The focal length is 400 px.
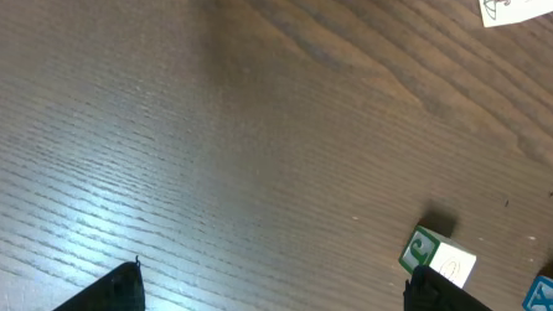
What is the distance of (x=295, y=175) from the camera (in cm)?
25.5

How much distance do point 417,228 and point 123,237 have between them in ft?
0.627

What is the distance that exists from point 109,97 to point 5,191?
0.077 m

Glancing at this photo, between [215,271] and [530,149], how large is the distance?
23.7 cm

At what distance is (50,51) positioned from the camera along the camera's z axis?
0.699 feet

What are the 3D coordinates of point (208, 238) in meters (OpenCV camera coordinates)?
(-0.042, 0.051, 0.251)

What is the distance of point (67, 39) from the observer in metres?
0.214

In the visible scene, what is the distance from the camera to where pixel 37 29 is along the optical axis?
210 mm

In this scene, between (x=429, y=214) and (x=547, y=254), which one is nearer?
(x=429, y=214)

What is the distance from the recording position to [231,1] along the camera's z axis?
8.96 inches

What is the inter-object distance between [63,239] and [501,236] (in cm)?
29.6

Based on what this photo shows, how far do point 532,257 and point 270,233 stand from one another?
0.206m

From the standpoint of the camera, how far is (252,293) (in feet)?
0.865

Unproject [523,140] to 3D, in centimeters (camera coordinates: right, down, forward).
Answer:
(17.7, -1.1, 28.6)

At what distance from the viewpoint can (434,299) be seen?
8.0cm

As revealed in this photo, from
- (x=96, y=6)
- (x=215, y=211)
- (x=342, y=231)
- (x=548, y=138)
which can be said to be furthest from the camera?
(x=548, y=138)

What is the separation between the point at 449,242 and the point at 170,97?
0.635 ft

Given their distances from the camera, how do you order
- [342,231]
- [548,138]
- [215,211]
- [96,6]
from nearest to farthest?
[96,6] → [215,211] → [342,231] → [548,138]

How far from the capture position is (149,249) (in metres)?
0.244

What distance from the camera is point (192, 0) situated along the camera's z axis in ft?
0.733

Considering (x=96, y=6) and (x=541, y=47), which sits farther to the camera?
(x=541, y=47)

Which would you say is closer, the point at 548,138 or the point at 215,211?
the point at 215,211

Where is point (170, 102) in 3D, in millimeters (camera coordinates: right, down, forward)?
(-61, -31, 231)
